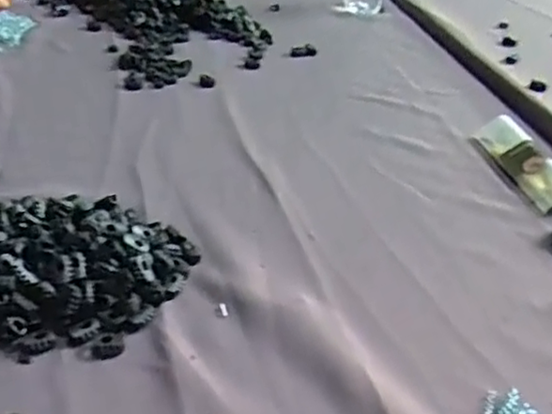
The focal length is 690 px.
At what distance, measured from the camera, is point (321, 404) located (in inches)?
18.03

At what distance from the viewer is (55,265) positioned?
0.51 meters

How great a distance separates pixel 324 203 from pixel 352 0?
2.017 ft

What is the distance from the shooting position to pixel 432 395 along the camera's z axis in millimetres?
472

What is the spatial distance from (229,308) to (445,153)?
35.2cm

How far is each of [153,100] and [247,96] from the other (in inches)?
4.51

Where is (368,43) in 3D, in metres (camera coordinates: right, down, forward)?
(0.139, -0.245, 1.021)

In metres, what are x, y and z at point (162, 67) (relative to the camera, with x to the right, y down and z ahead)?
(-0.146, -0.181, 0.881)

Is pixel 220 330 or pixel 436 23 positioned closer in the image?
pixel 220 330

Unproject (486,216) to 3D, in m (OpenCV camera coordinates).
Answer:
(0.206, 0.009, 0.669)

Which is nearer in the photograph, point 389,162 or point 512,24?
point 389,162

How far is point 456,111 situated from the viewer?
33.20 inches

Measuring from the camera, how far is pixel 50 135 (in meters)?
0.74

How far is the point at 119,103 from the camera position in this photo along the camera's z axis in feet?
2.64

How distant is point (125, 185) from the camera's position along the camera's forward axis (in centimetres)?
65.5

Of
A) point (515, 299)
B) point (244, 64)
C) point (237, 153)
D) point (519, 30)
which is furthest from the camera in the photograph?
point (519, 30)

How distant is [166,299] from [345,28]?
67.6 centimetres

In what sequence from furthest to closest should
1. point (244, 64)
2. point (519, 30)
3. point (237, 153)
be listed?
point (519, 30)
point (244, 64)
point (237, 153)

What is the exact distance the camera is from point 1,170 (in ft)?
2.21

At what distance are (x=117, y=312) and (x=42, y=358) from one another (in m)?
0.06

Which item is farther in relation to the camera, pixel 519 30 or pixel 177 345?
pixel 519 30

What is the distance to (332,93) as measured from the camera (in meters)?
0.86

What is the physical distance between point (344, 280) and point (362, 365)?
0.10m
